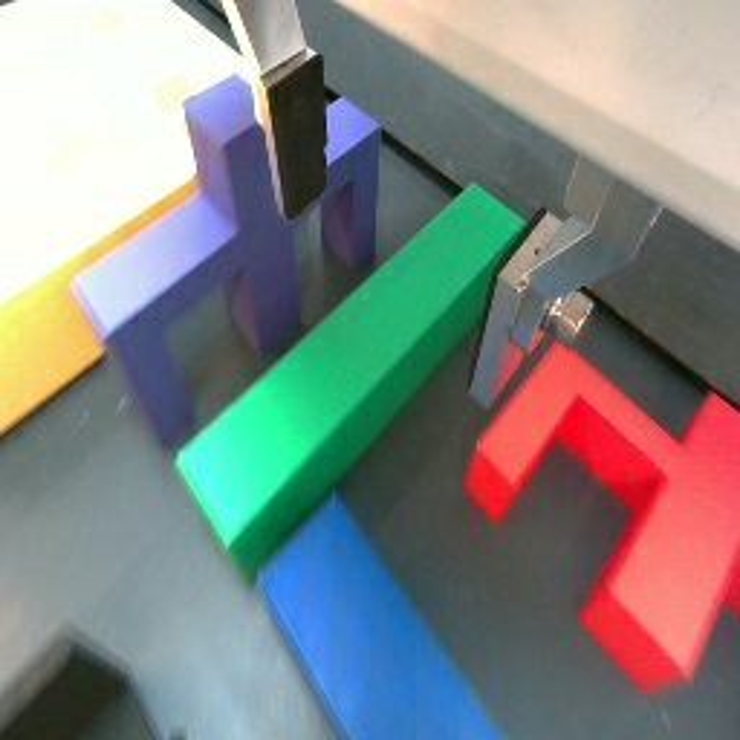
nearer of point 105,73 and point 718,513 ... point 718,513
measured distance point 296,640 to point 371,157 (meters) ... 0.18
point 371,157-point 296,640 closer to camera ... point 296,640
